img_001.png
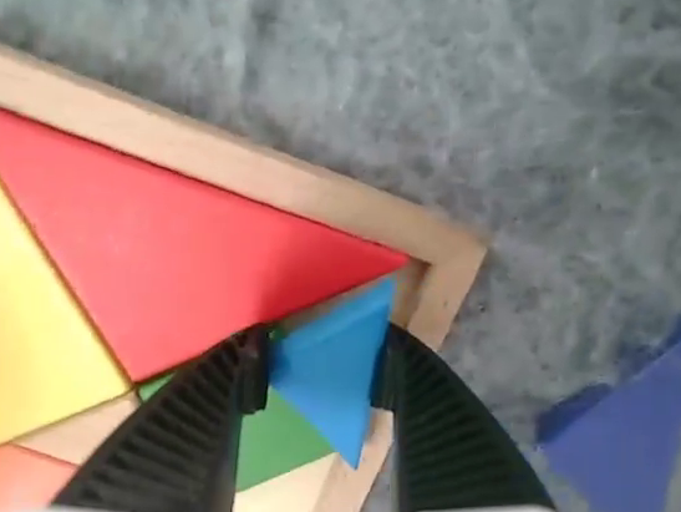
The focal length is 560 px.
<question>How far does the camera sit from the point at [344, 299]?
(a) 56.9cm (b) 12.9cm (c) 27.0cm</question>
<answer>b</answer>
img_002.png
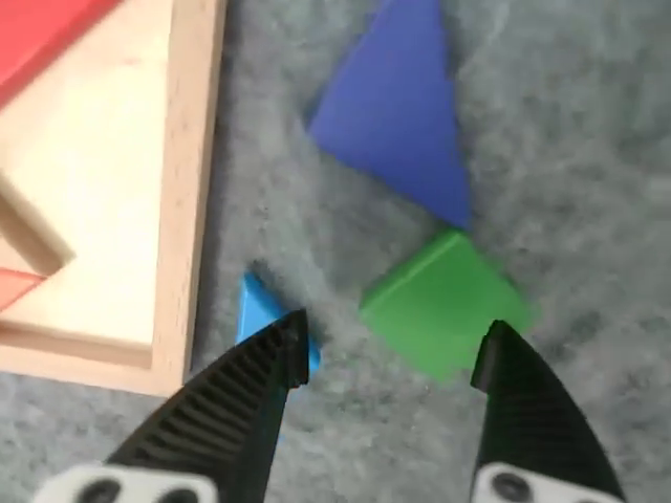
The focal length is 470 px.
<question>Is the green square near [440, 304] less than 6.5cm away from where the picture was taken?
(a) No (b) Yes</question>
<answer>a</answer>
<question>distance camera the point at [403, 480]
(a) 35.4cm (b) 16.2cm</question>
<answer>b</answer>
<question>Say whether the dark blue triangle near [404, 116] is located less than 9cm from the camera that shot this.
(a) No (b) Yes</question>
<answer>a</answer>
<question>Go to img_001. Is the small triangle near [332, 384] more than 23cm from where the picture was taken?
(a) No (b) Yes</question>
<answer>a</answer>
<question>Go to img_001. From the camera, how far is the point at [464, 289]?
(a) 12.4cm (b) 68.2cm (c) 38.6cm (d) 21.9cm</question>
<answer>a</answer>
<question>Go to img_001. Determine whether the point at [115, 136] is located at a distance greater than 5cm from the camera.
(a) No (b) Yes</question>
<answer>b</answer>
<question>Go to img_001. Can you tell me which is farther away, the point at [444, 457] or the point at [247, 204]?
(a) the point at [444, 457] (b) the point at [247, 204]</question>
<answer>b</answer>
